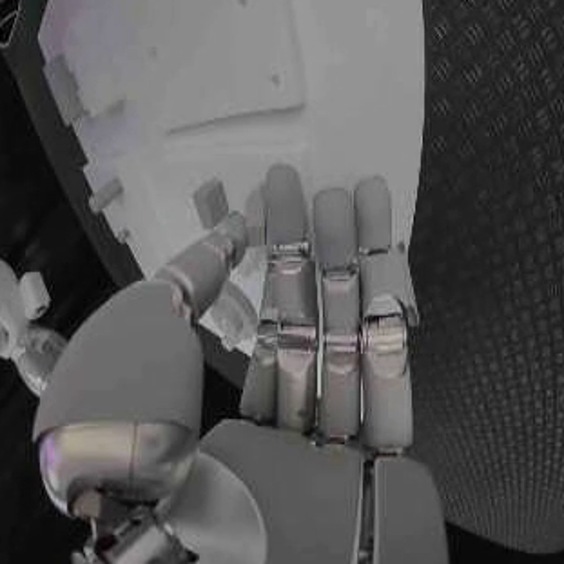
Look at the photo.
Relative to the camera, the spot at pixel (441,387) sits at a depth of 16.6 cm.
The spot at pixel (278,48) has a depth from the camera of 8.7 cm.
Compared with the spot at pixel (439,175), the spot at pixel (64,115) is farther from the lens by 6.2 cm.
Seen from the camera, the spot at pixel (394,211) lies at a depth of 11.4 cm.
